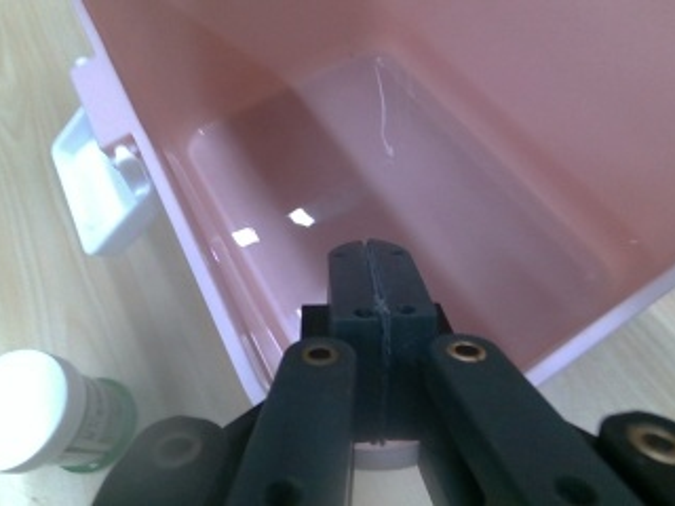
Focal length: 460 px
(1) How much further away from here is the surface at x=410, y=152 than the surface at x=579, y=22? Use a full sentence.
Solution: Depth-wise, the surface at x=410, y=152 exceeds the surface at x=579, y=22 by 6.9 centimeters.
(2) How much further away from here is the empty box located at x=467, y=159 than the white-capped bottle located at x=36, y=412? Use a full sentence.
Solution: Depth-wise, the empty box located at x=467, y=159 exceeds the white-capped bottle located at x=36, y=412 by 9.6 centimeters.
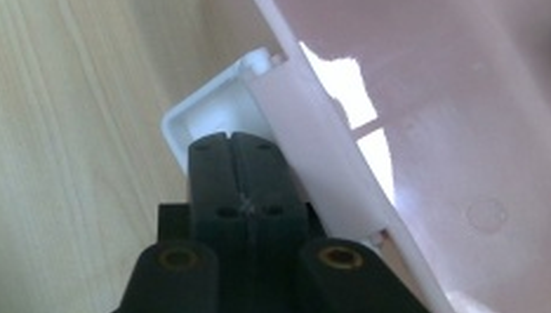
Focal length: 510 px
(3) How much further away from here is the surface at x=500, y=208 than the surface at x=203, y=274? Use a full sentence.
Solution: Depth-wise, the surface at x=500, y=208 exceeds the surface at x=203, y=274 by 14.3 centimeters.
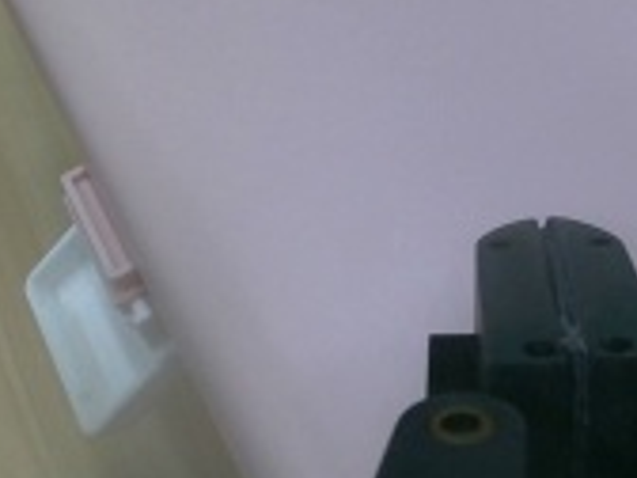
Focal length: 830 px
(4) How much further away from here is the surface at x=24, y=108 than the surface at x=528, y=55? Use a full sentence.
Solution: Depth-wise, the surface at x=24, y=108 exceeds the surface at x=528, y=55 by 25.4 centimeters.
